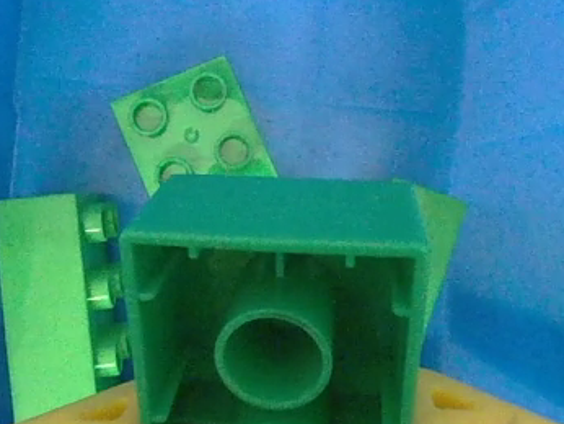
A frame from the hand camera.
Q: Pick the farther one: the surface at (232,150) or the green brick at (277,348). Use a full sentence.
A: Of the surface at (232,150) and the green brick at (277,348), the more distant from the viewpoint is the surface at (232,150).
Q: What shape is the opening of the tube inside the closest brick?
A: The opening of the tube is round.
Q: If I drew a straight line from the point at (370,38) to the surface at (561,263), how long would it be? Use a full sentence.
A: A straight line from the point at (370,38) to the surface at (561,263) would be 0.084 m long.
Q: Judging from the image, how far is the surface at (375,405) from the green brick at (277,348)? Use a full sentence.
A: The distance from the surface at (375,405) to the green brick at (277,348) is 0.015 m.
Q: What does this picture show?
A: A darker green toy brick is held close to the camera near yellowish gripper fingers, with lighter green bricks lying on a blue surface behind it.
